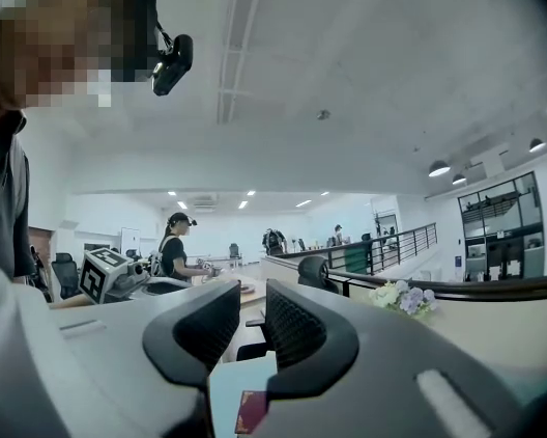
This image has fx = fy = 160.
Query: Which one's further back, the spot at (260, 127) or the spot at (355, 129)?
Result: spot at (355, 129)
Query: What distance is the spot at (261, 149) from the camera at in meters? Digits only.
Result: 2.56
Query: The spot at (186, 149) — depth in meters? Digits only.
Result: 2.11
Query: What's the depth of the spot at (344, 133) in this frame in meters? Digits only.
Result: 3.09
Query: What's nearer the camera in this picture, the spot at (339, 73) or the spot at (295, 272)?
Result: spot at (295, 272)
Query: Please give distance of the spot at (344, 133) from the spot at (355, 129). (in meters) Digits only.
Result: 0.30
